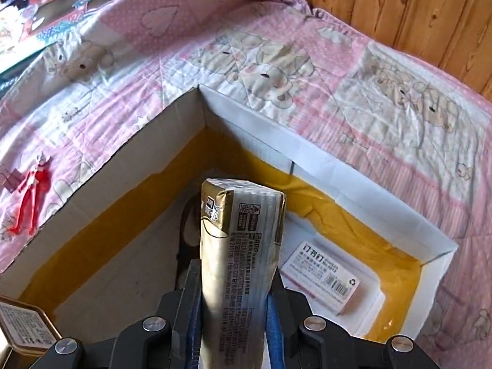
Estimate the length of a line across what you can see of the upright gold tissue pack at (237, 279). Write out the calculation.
Real size: about 2.4 cm
Edges: (201, 278), (272, 280)
Size in pixels = sqrt((272 - 201)^2 + (280 - 278)^2) = 71 px
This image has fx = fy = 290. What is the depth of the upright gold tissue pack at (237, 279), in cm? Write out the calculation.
Distance = focal length * real size / size in pixels = 290 * 2.4 / 71 = 9.8 cm
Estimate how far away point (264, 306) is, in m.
0.096
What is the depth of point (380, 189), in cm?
16.3
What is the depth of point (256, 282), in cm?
9.4
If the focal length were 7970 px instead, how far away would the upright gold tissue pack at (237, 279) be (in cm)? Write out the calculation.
Distance = focal length * real size / size in pixels = 7970 * 2.4 / 71 = 269.4 cm
